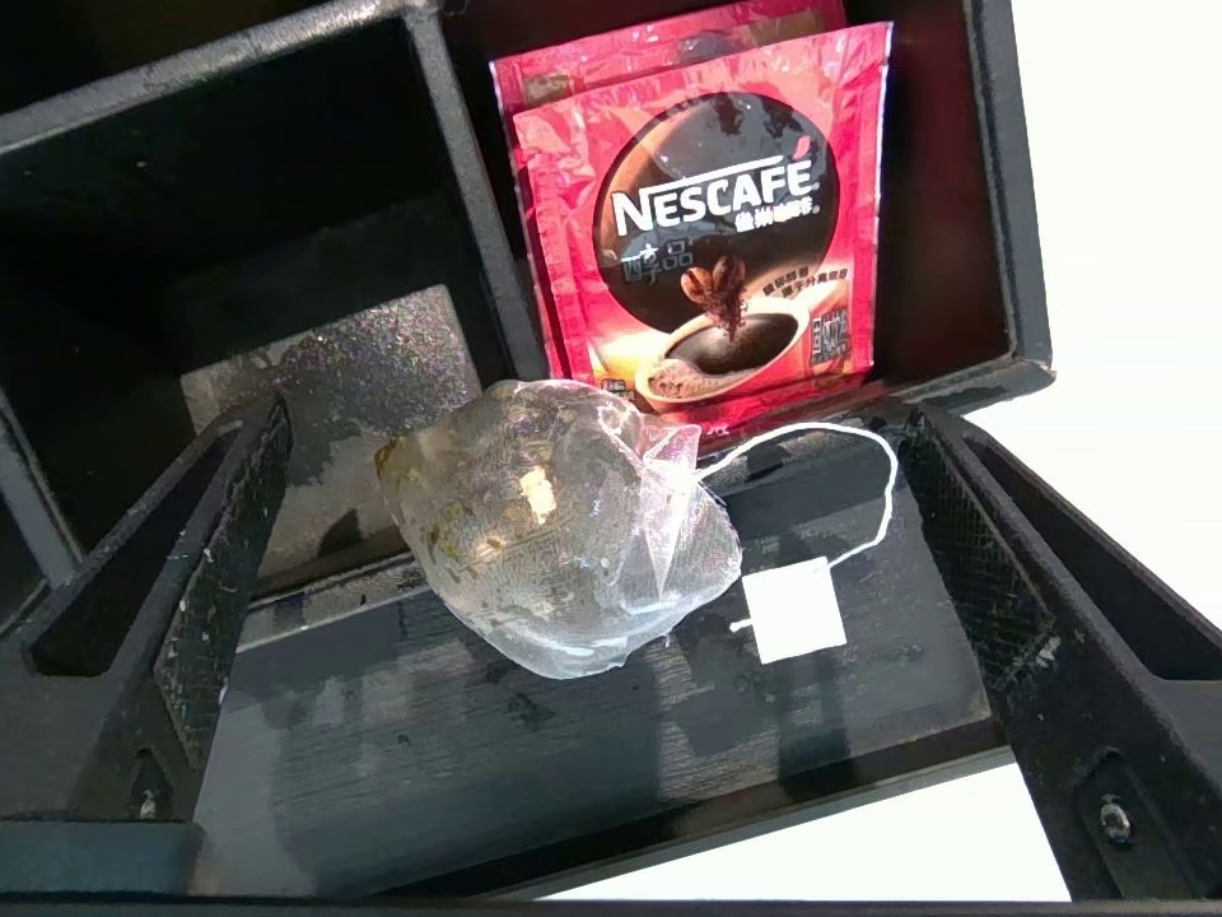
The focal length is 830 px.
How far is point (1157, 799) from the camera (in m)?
0.069
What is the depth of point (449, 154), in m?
0.123
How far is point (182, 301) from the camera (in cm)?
18.4
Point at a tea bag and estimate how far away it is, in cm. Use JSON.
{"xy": [564, 526], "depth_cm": 11.1}
